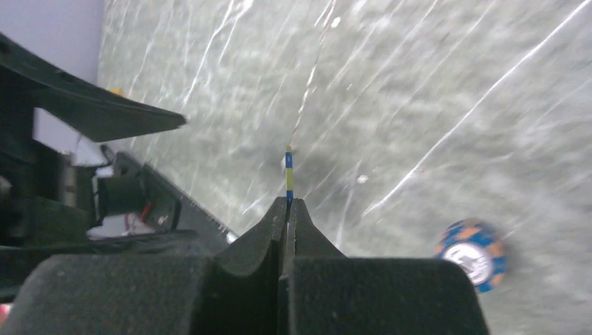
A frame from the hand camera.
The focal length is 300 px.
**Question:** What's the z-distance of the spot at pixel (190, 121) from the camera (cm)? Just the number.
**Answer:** 41.0

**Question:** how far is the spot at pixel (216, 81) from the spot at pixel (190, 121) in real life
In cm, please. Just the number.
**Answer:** 7.2

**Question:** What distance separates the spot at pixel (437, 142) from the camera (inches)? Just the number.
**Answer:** 8.9

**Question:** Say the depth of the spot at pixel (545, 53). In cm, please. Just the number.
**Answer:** 18.6

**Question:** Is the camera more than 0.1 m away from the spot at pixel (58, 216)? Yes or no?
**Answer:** yes

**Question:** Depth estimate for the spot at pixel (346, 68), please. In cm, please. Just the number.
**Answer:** 26.8

